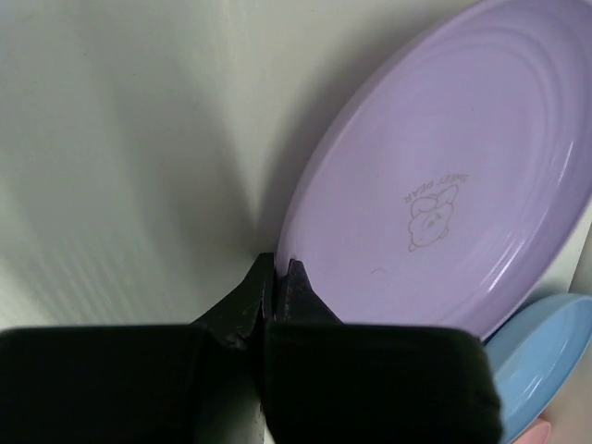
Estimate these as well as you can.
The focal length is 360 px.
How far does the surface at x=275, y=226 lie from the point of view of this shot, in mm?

I'd say 148 mm.

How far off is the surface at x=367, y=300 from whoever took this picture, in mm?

187 mm or so.

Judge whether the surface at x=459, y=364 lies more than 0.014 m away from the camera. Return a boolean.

True

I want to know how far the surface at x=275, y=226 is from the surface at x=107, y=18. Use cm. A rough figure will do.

Straight line: 9 cm.

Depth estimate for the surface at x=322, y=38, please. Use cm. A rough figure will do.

Approximately 13 cm.

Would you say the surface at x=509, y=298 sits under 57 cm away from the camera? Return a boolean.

True

